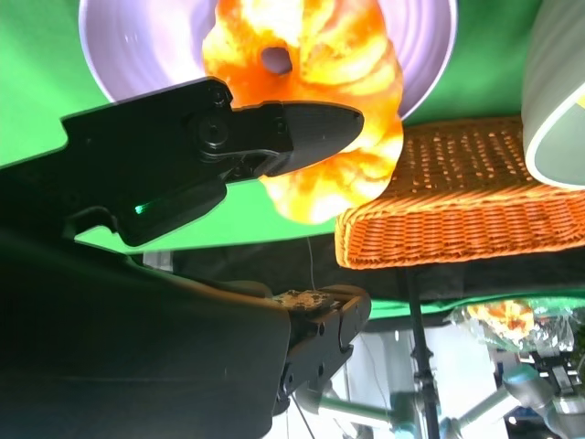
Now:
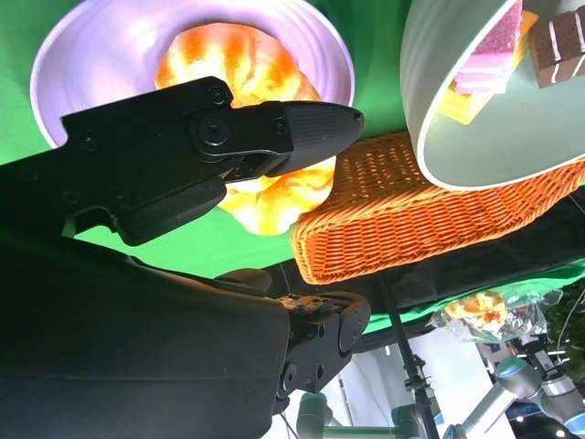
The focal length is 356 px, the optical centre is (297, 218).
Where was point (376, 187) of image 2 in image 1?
[441, 178]
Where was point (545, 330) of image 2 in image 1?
[570, 348]
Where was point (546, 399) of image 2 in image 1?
[554, 414]
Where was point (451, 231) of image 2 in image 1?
[504, 236]
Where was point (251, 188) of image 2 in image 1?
hidden
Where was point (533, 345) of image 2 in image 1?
[552, 359]
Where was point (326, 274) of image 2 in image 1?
[361, 259]
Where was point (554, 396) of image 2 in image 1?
[564, 414]
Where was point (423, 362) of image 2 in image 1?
[431, 353]
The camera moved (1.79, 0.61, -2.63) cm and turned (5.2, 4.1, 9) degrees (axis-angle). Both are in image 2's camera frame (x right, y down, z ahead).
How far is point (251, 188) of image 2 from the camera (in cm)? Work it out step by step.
In image 1: hidden, so can't triangulate
Depth ≈ 24.3 cm
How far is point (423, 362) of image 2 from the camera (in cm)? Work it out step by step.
In image 1: (431, 353)
Lens distortion: small
With the camera's turn undone = (431, 353) rotated by (-5.2, -4.1, -9) degrees = (429, 366)
Shift in x = 429 − 423 = 6 px, too small to triangulate
Depth ≈ 142.0 cm
